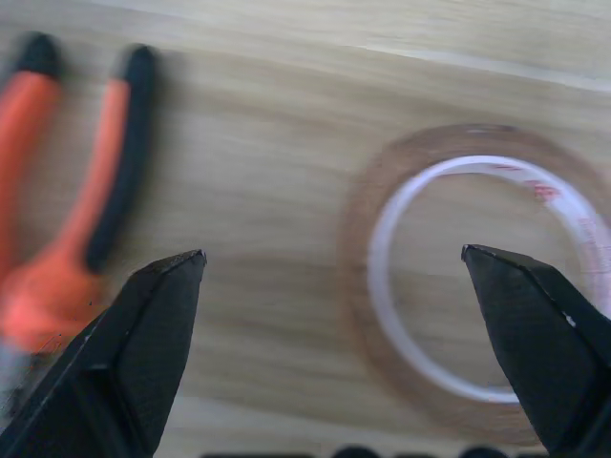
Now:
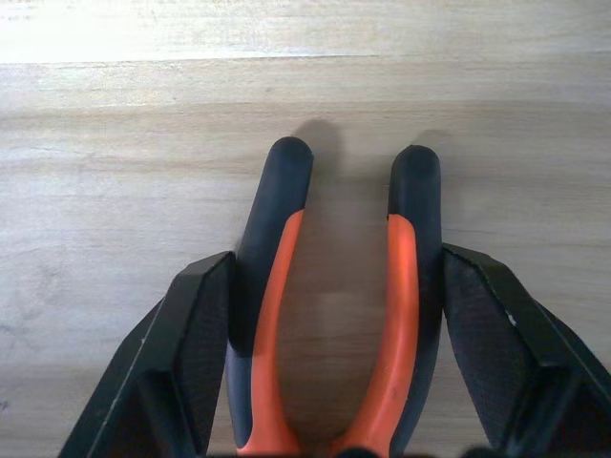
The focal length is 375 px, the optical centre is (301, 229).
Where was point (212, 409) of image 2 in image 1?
on the gripper
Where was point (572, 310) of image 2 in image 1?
[309, 226]
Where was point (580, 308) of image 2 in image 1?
[317, 226]
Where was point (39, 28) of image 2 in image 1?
out of view
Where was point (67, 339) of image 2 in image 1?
out of view
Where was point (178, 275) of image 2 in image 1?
on the gripper
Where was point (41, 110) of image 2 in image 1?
out of view
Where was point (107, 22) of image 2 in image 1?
out of view
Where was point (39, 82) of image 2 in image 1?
out of view
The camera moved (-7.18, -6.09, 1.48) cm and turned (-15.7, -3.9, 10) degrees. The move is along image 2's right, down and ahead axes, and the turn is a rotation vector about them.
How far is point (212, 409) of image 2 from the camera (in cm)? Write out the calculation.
Match in image 1: it moves with the camera, so can't triangulate
Estimated depth ~ 7.7 cm
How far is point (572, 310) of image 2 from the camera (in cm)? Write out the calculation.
Match in image 1: (309, 226)
Lens distortion: small
Corrected for the turn = (309, 226) rotated by (15.7, 3.9, -10) degrees = (326, 117)
Disparity in x = 326 - 572 = -246 px
Pixels from centre = 326 - 301 = 25 px
Depth = (focal length * move right - pixels from centre * move ahead) / disparity = (375 * (-7.18) - 25 * 1.48) / (-246) = (-2692.5 - 37) / (-246) = -2729.5 / (-246) = 11.1 cm
